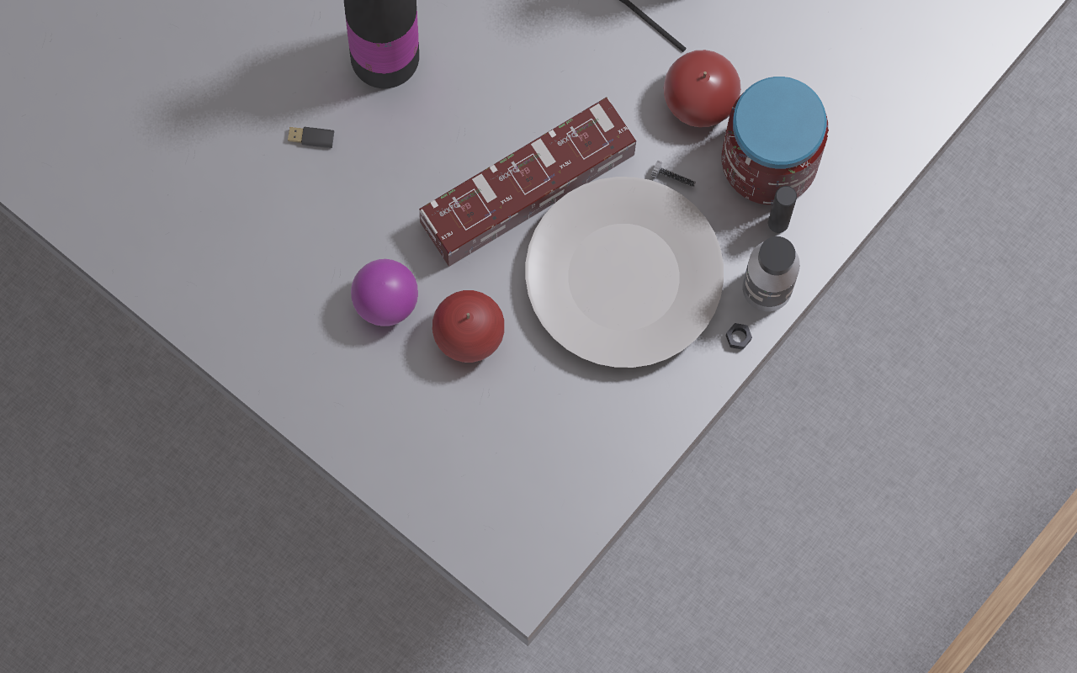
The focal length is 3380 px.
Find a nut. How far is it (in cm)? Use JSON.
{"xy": [739, 328], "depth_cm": 286.6}
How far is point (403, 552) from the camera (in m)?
3.740
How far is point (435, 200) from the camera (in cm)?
285.5
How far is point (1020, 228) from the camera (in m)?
3.847
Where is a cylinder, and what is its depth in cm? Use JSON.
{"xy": [782, 209], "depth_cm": 282.8}
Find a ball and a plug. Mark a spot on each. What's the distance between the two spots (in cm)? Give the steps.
Ball: at (384, 292), depth ≈ 281.9 cm
Plug: at (311, 136), depth ≈ 290.3 cm
Gap in the image plane ≈ 15.0 cm
Depth gap = 290.3 - 281.9 = 8.4 cm
Straight-line distance = √(gap in the image plane² + depth gap²) = √(15.0² + 8.4²) = 17.2 cm
